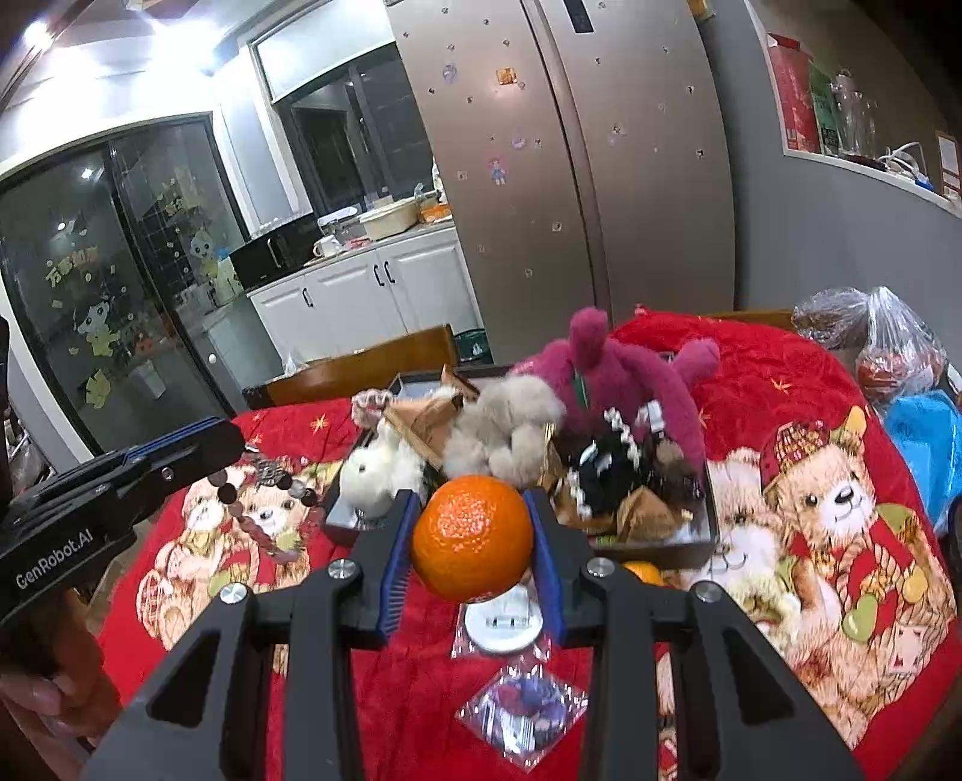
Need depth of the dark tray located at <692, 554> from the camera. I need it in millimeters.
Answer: Around 191 millimeters
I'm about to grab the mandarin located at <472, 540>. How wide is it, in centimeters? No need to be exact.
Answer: Around 3 centimeters
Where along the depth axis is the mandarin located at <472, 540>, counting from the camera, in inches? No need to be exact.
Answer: Around 4 inches
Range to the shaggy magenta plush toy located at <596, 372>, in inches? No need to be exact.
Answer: Around 11 inches
